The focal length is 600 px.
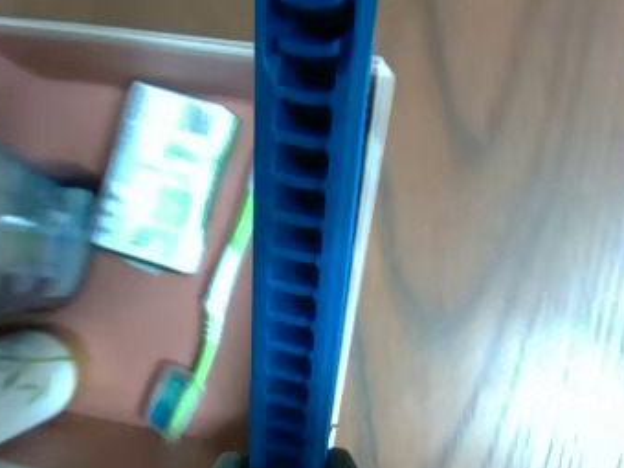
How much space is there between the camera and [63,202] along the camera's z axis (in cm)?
28.0

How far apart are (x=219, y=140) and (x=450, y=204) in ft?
0.41

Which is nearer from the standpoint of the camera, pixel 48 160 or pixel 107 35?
pixel 107 35

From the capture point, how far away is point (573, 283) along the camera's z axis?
12.47 inches

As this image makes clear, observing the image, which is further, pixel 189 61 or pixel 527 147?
pixel 527 147

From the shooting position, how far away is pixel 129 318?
1.073ft

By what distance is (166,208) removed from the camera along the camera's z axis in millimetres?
299

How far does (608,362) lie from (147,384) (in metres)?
0.25

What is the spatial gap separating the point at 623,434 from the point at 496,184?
0.14 meters

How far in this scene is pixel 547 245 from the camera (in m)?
0.32

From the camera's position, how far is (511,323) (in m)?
0.32

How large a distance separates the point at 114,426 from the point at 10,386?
0.09m

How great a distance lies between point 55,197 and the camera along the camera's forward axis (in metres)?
0.27

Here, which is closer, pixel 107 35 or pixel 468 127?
pixel 107 35

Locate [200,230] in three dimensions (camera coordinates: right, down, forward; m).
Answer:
(-0.058, -0.002, 0.304)

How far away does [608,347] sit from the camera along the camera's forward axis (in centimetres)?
31.5

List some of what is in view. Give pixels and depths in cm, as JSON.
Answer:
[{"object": "long blue ridged comb", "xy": [312, 178], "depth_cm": 6.3}, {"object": "reddish-brown floor", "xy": [37, 105], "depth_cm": 32.0}, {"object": "green toothbrush", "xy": [213, 307], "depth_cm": 32.5}, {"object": "green-and-white packet", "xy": [162, 175], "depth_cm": 30.1}]

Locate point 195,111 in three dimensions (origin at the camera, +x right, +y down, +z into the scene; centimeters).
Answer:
(-6.0, -6.2, 30.3)
